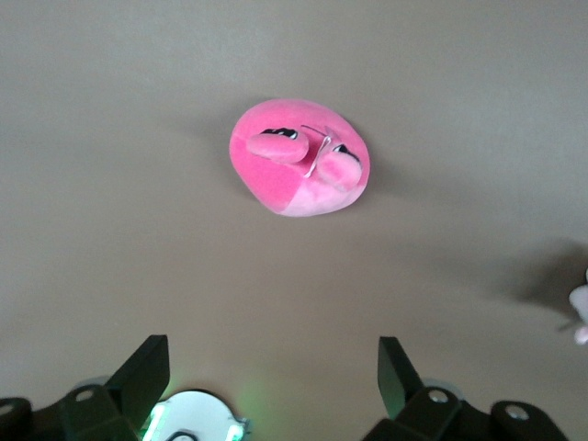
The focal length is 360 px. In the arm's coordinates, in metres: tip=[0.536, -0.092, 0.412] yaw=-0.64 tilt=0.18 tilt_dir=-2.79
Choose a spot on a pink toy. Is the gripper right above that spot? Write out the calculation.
Pink toy: at (300, 158)
Going straight down, the gripper lands at: (316, 202)
Error right in the picture ≈ -0.007 m
Error up in the picture ≈ 0.078 m
Picture right, in the arm's axes = (cos(yaw), sin(yaw)) = (cos(-0.64), sin(-0.64)) = (0.802, -0.597)
Picture up, in the arm's axes = (-sin(yaw), cos(yaw)) = (0.597, 0.802)
Move = error right × picture right + error up × picture up = -0.007 × (0.802, -0.597) + 0.078 × (0.597, 0.802) = (0.041, 0.067) m
New position = tip + move = (0.536, -0.092) + (0.041, 0.067) = (0.577, -0.025) m
Length of the move = √(0.041² + 0.067²) = 0.079 m
Lined up (within 0.02 m)? 0.079 ≥ 0.02, so no
